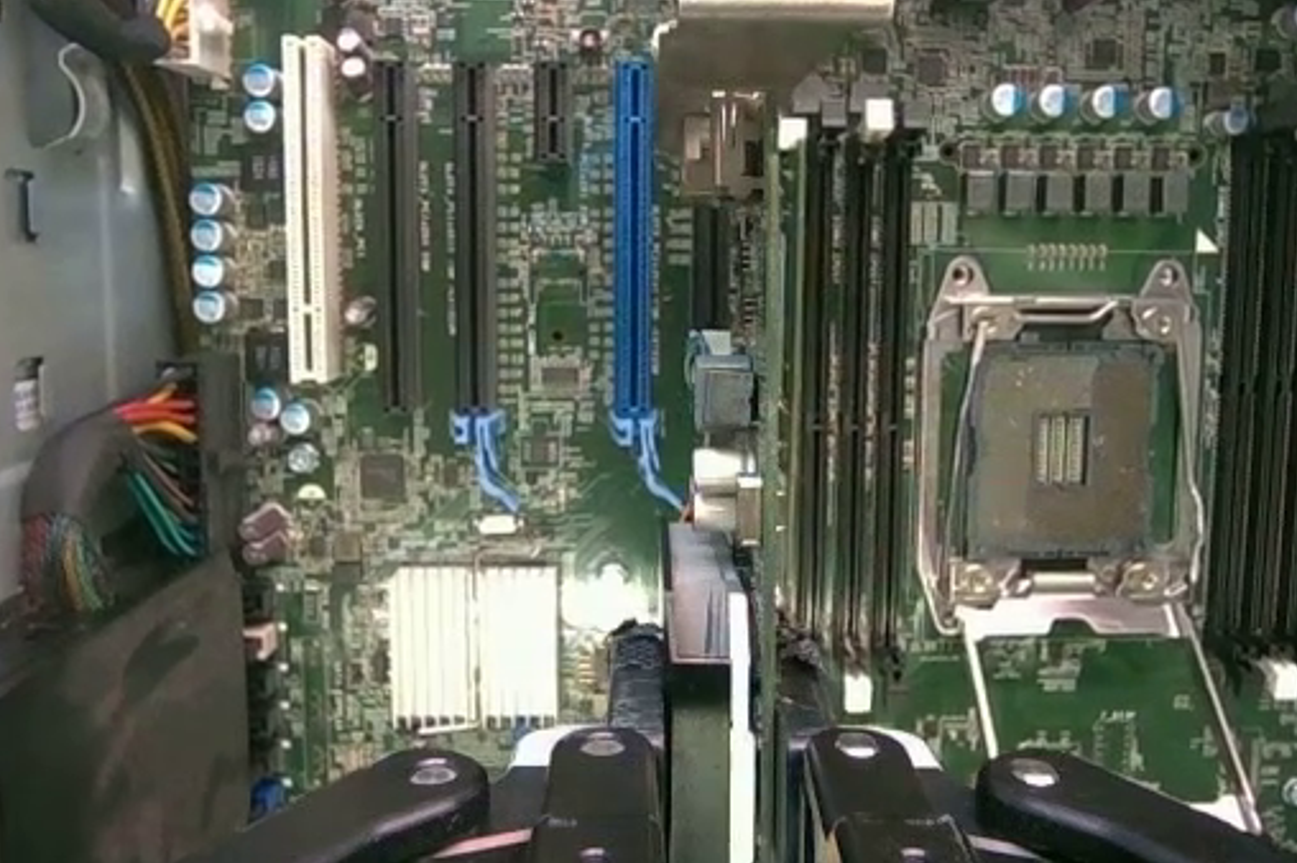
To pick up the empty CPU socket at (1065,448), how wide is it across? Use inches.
~2.2 in.
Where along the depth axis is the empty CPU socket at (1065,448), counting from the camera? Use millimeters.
~271 mm.
